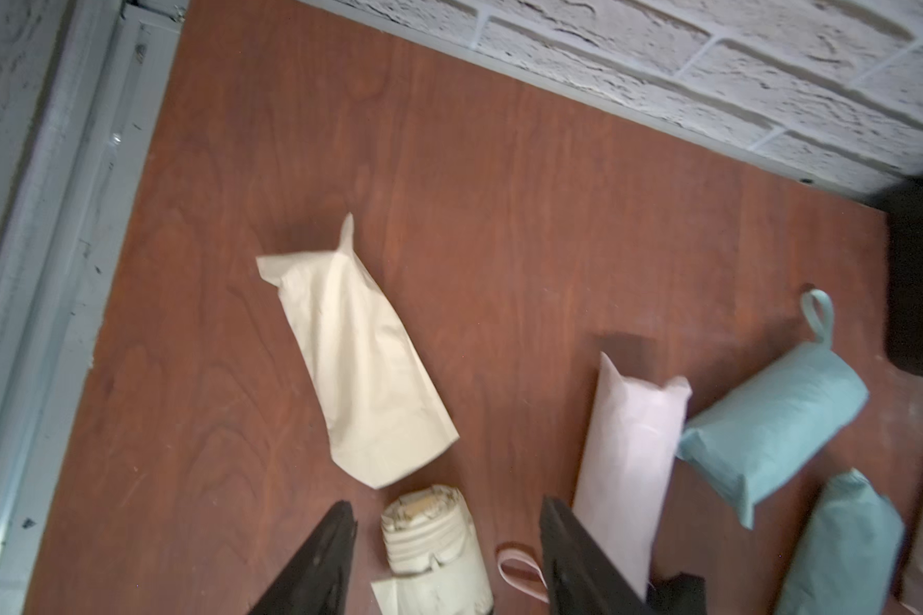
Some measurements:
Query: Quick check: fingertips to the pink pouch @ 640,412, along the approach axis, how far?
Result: around 0.14 meters
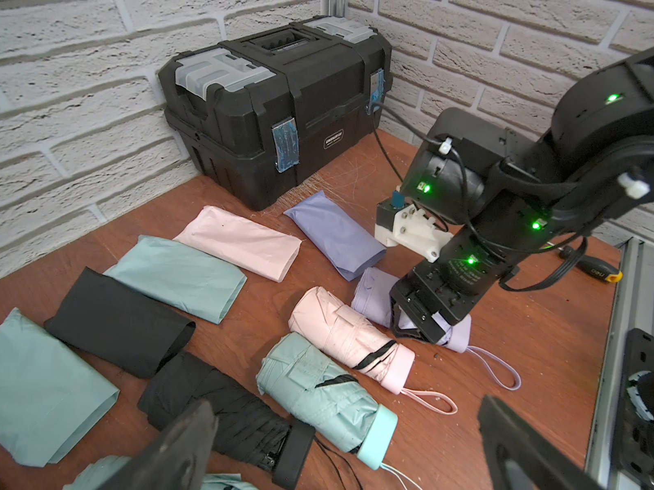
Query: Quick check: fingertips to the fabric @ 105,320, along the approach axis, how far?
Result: around 0.20 meters
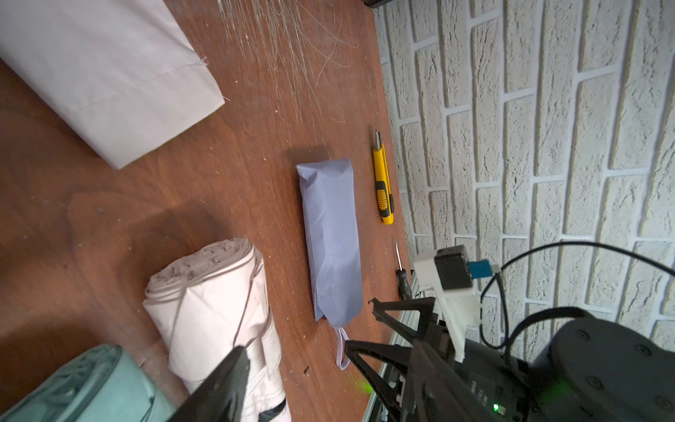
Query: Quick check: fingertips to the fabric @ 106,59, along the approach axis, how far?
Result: around 0.06 meters
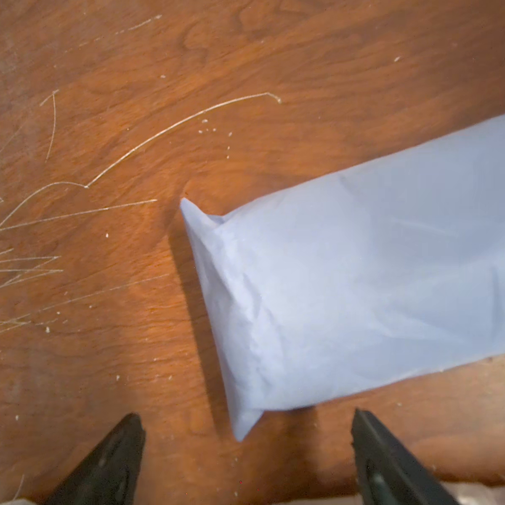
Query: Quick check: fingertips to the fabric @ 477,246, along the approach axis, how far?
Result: around 0.04 meters
